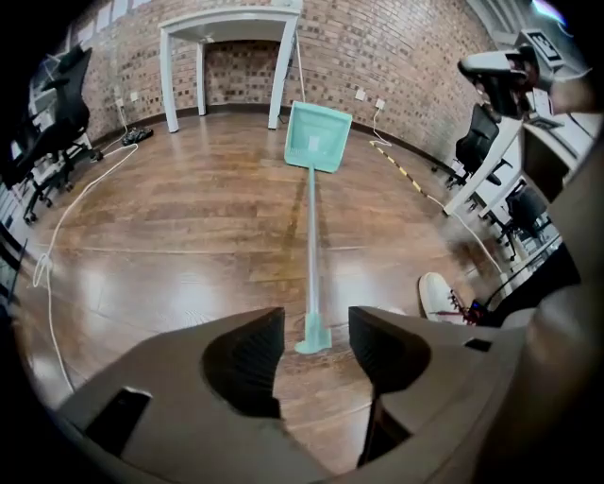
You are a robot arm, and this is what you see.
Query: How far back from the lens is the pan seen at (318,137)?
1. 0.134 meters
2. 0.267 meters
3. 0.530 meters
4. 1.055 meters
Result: 3
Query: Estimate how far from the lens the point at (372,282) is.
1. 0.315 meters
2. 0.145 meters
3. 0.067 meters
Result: 1
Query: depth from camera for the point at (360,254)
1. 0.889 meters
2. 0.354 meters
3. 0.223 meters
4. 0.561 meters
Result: 2
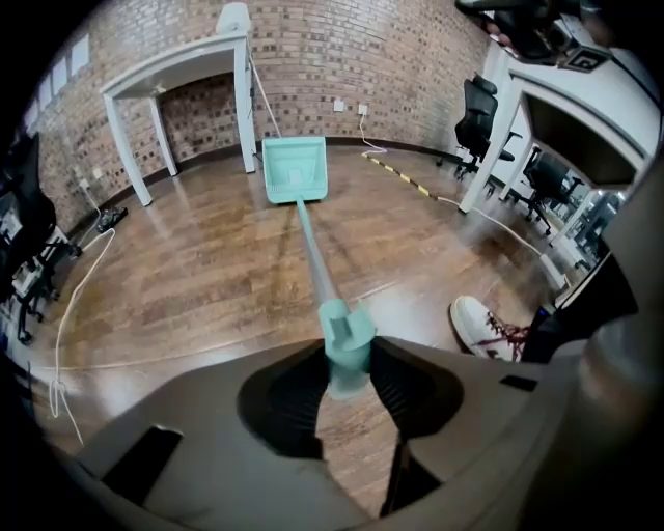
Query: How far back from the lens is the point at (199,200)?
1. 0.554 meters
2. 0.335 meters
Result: 1
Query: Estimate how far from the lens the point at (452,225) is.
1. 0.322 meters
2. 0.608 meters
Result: 2
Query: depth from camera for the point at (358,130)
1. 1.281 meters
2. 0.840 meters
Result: 1
